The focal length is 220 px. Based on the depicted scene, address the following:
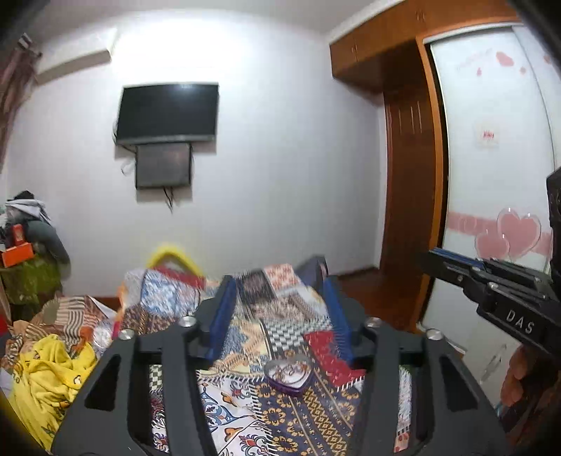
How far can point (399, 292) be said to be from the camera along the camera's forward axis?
186.1 centimetres

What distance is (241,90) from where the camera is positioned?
4.637ft

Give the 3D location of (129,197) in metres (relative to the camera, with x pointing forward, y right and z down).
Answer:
(1.229, -1.058, -0.201)

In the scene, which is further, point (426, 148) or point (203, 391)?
point (426, 148)

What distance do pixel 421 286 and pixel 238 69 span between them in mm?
2050

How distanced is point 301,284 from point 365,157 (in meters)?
1.667

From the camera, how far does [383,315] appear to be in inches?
60.08

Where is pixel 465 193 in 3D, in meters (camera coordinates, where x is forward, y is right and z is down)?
(0.853, 1.016, -0.182)

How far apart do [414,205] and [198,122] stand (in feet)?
6.367

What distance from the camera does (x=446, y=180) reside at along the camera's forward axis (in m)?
0.956

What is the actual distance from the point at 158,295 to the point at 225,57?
67.94 inches

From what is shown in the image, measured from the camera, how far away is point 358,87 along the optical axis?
6.068 feet

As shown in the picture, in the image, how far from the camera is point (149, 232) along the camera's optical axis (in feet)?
4.369

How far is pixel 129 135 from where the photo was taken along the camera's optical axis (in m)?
1.087

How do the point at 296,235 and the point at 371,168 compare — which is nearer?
the point at 296,235

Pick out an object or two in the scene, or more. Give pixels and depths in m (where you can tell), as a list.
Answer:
- wooden wardrobe [410, 196]: 1.781 m
- patchwork bedspread [280, 421]
- purple heart-shaped tin [289, 373]: 0.367 m
- yellow cloth [46, 378]

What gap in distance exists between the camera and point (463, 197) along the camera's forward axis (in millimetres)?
871

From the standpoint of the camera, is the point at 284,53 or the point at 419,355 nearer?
the point at 419,355
